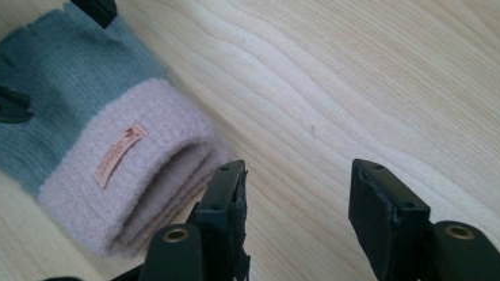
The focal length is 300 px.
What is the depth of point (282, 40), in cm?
19.1
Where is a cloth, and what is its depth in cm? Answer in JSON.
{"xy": [117, 152], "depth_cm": 13.1}
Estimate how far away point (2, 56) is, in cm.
18.5
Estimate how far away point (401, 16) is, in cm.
19.2
